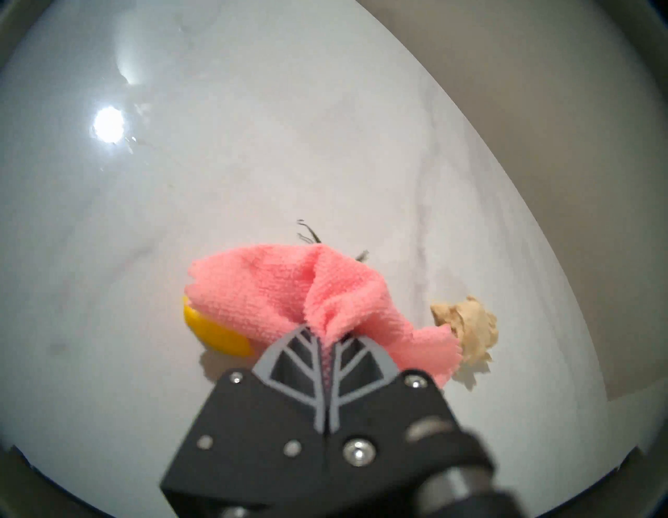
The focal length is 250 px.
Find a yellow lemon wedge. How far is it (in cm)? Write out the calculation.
Pixel: (213, 331)
Opposite edges: (183, 312), (248, 357)
Size in pixels = sqrt((248 - 183)^2 + (357 - 312)^2) = 79 px
Physical size: about 3.3 cm
Distance from the camera = focal length * physical size / size in pixels = 250 * 3.3 / 79 = 10.4 cm
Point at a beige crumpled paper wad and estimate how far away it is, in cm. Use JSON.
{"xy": [465, 331], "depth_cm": 16.7}
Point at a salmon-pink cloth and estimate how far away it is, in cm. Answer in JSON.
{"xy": [288, 293], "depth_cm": 11.4}
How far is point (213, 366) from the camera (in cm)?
10.1
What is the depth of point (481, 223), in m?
0.332
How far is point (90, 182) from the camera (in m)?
0.100
